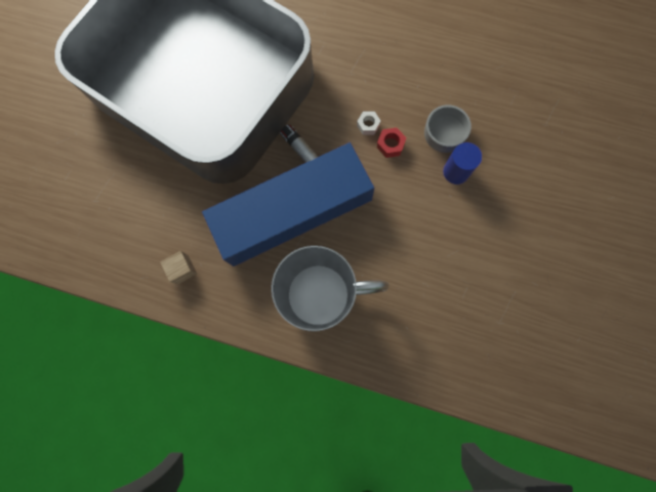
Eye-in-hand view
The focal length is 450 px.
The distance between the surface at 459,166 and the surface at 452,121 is 94mm.
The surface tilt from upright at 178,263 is 89 degrees.
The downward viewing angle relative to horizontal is 79 degrees.
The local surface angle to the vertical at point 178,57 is 90 degrees.
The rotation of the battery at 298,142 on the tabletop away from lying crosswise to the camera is 51 degrees.
